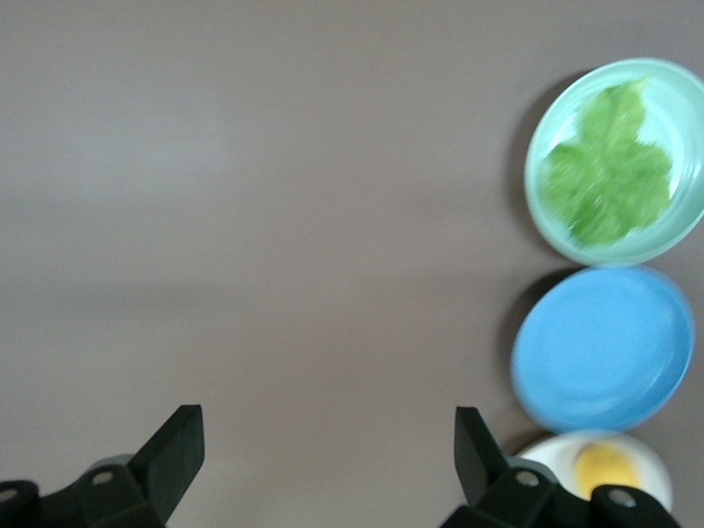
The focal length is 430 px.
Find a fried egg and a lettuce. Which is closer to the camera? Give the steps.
Fried egg: at (607, 465), depth ≈ 48.4 cm
Lettuce: at (609, 179), depth ≈ 43.4 cm
Compare the depths: 43.4 < 48.4
Closer to the camera: lettuce
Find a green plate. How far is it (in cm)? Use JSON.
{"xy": [540, 210], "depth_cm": 43.7}
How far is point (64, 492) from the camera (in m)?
0.106
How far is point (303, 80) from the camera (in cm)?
42.0
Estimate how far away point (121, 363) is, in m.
0.484
